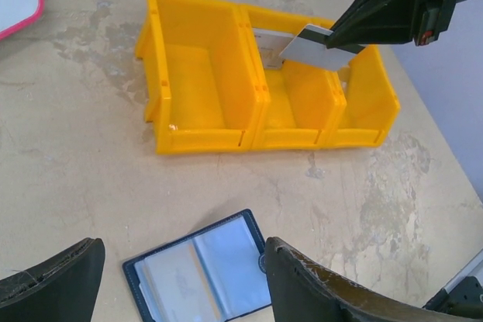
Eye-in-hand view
fingertip approach distance the pale card at (181, 289) ... 7.6 centimeters
lateral move to align with the pale card at (181, 289) ... left: 1.2 centimeters
